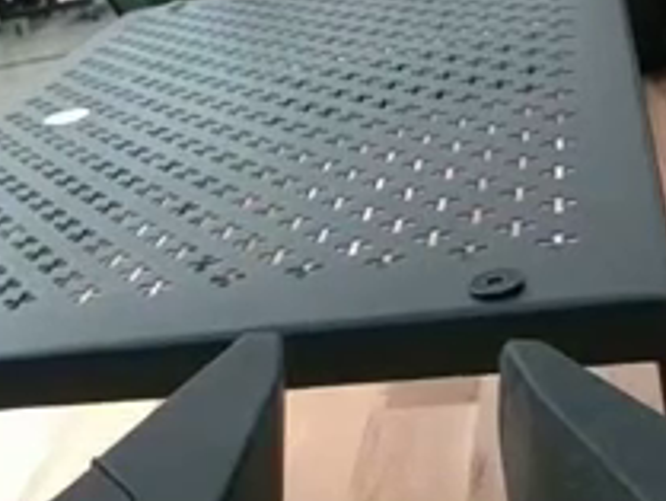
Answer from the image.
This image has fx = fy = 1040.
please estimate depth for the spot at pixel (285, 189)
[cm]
24.5
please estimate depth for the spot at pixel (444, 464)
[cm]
38.3
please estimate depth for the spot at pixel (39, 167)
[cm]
30.6
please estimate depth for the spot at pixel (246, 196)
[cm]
24.9
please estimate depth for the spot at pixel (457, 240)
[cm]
20.0
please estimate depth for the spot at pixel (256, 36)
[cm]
39.4
